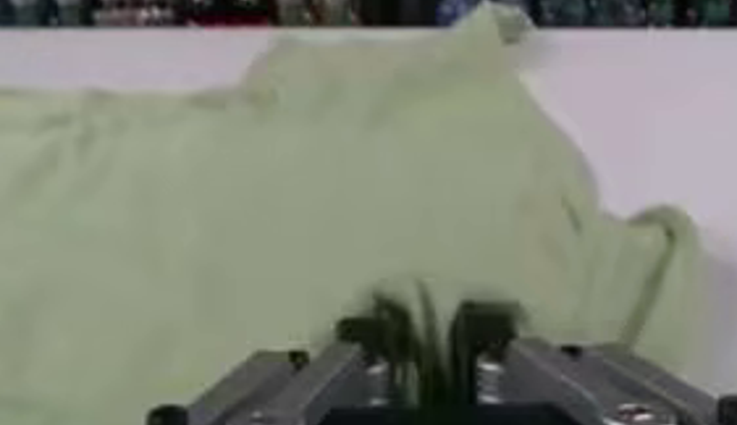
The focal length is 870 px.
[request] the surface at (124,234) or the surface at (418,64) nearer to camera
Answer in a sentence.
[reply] Weighing the surface at (124,234) against the surface at (418,64) for camera distance, the nearer is the surface at (124,234).
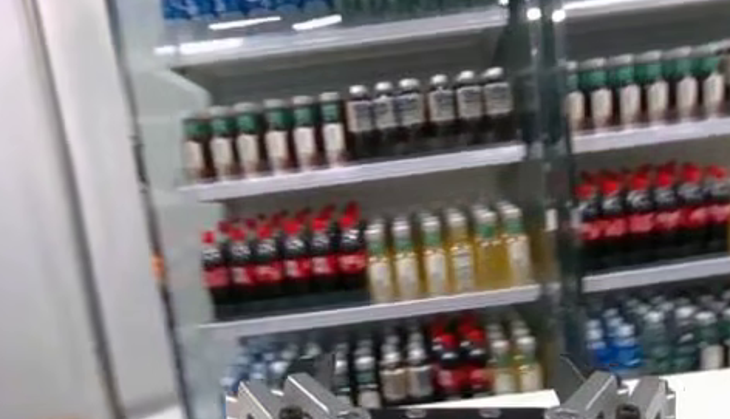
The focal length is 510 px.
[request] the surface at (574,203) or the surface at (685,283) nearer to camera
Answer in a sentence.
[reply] Weighing the surface at (574,203) against the surface at (685,283) for camera distance, the nearer is the surface at (574,203).
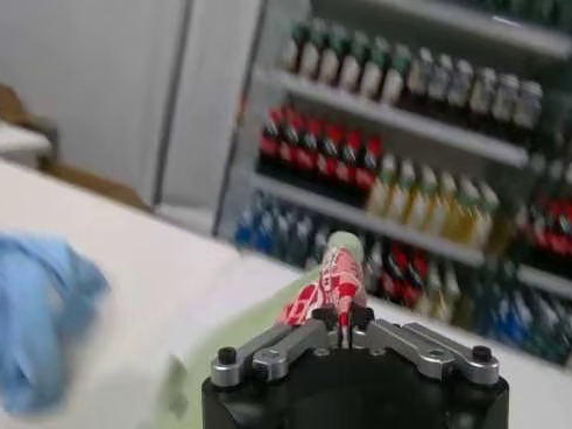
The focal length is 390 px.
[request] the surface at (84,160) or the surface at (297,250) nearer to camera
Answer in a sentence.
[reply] Weighing the surface at (84,160) against the surface at (297,250) for camera distance, the nearer is the surface at (297,250).
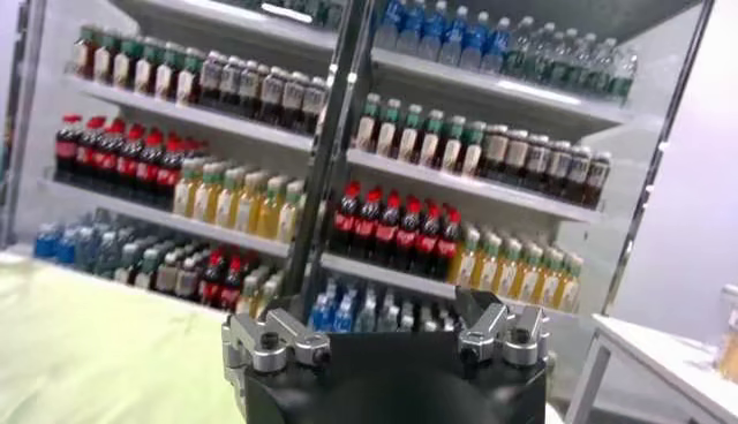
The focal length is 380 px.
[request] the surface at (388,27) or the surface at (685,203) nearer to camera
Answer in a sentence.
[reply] Weighing the surface at (388,27) against the surface at (685,203) for camera distance, the nearer is the surface at (388,27).
